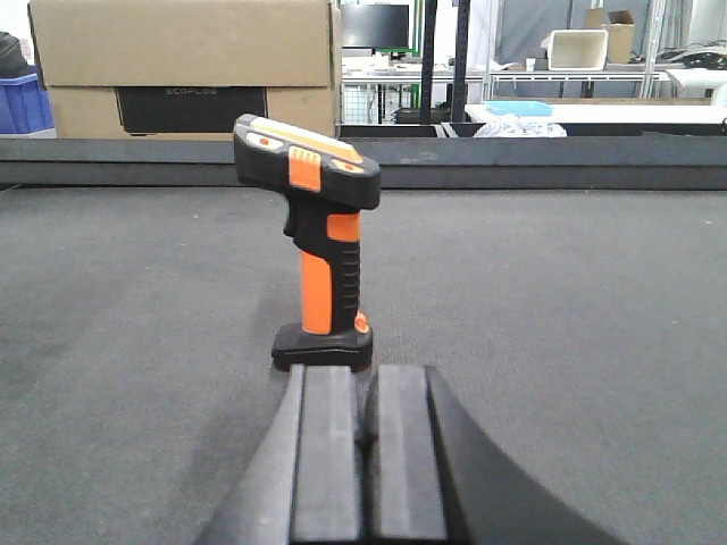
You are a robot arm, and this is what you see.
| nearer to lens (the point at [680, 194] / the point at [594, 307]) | point at [594, 307] |
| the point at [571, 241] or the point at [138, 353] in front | point at [138, 353] |
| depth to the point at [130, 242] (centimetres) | 70.3 |
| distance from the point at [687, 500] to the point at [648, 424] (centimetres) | 6.5 |
